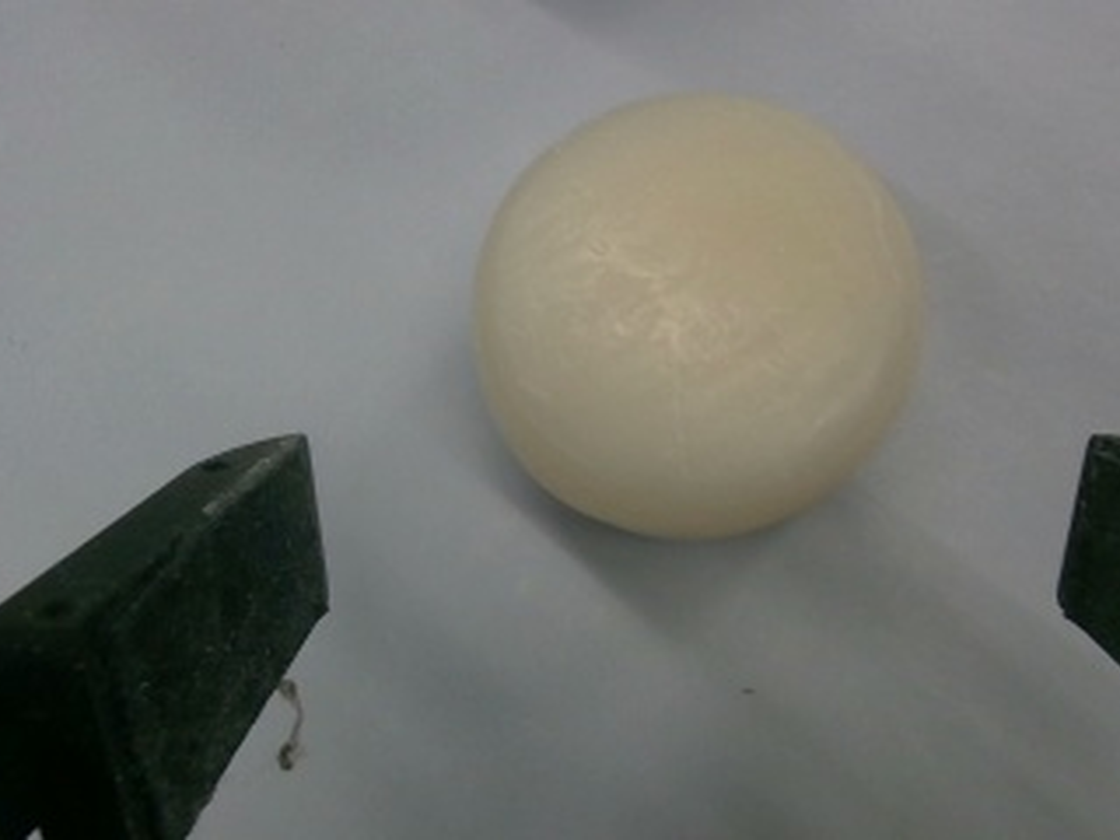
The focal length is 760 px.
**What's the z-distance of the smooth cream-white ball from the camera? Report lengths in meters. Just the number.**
0.102

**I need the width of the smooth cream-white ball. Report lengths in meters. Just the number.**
0.063

